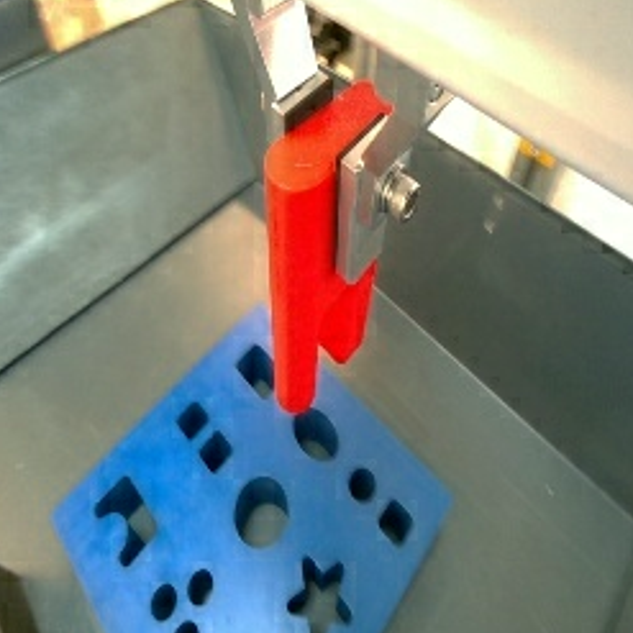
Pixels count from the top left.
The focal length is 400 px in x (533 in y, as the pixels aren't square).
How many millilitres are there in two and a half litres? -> There are 2,500 millilitres in two and a half litres.
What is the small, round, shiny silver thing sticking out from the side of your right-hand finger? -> It's the head of a metal bolt or screw.
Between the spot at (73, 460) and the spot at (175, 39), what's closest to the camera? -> The spot at (73, 460)
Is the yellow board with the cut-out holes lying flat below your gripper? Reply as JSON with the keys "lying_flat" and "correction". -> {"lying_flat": true, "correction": "The board with the cut-out holes is blue, not yellow."}
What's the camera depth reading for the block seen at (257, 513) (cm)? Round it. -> ~36 centimetres
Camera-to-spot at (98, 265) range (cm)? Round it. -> ~48 centimetres
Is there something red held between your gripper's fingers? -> Yes, I'm gripping a red piece between my metal fingers.
